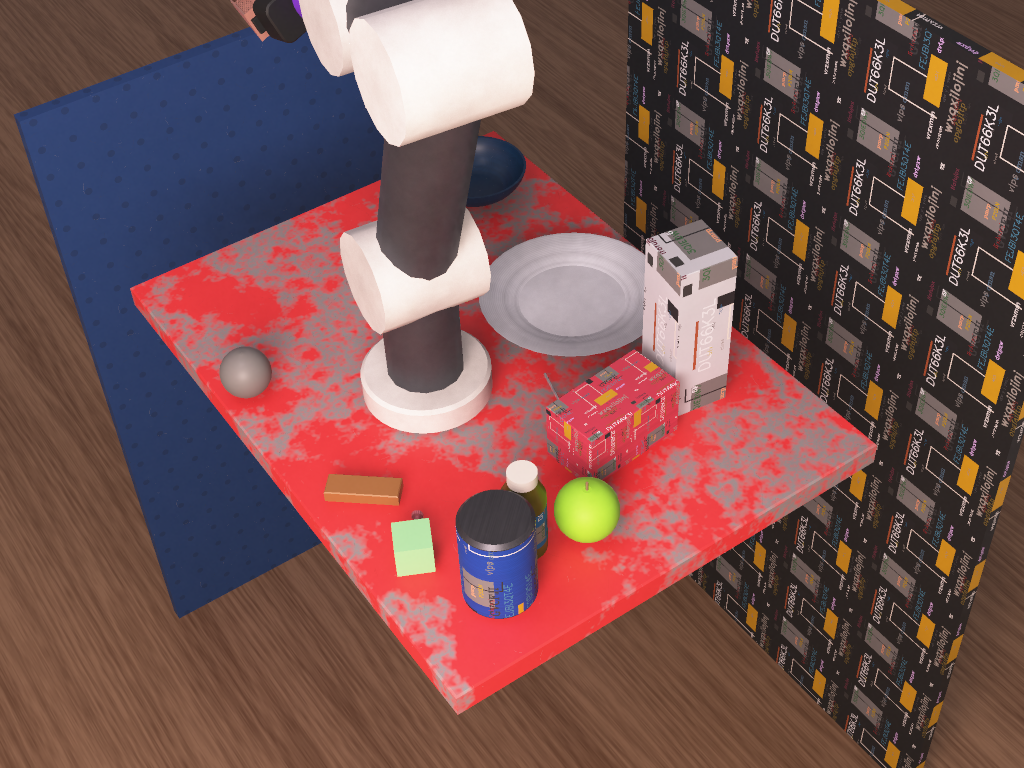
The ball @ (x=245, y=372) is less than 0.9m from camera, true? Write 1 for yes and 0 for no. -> 0
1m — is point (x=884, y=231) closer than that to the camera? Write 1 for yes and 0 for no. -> 0
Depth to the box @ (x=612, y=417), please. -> ~1.50m
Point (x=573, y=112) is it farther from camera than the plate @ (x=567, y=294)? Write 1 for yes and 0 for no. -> 1
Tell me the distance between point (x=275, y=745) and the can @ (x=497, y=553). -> ~1.20m
